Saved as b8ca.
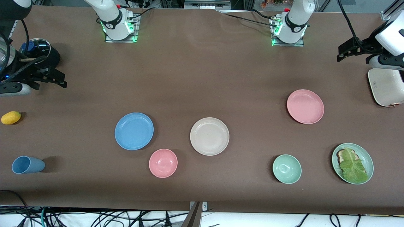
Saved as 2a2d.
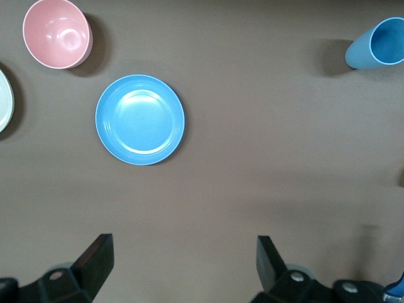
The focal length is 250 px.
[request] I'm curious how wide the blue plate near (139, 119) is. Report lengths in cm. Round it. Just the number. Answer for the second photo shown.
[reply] 20
